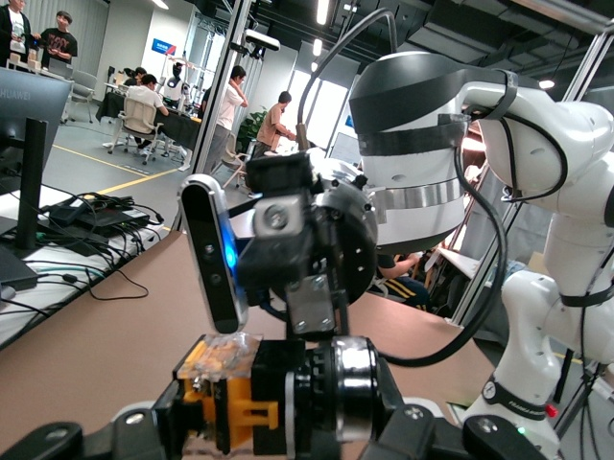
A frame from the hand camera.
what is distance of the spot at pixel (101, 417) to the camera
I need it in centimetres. About 58.1 cm from the camera.
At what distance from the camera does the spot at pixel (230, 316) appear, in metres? About 0.153 m.
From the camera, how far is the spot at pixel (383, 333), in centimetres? 123.9 cm from the camera.
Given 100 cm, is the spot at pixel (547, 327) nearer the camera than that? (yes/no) Yes.
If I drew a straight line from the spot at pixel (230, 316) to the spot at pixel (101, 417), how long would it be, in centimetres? Around 58.0 cm, point to point.
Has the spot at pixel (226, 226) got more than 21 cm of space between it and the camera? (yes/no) No.
